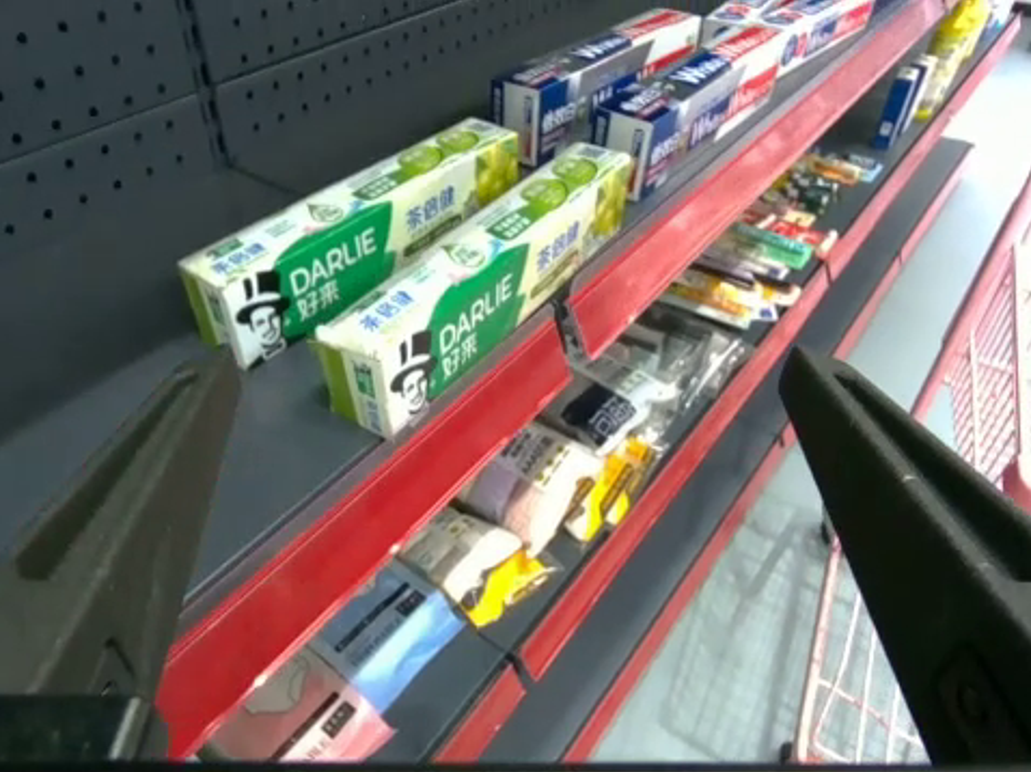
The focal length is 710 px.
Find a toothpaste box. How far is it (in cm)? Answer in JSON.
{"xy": [661, 119], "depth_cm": 43.8}
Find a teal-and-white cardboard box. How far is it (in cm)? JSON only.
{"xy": [397, 624], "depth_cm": 65.7}
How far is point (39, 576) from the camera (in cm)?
8.0
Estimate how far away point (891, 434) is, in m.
0.105
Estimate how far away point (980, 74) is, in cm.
170.4
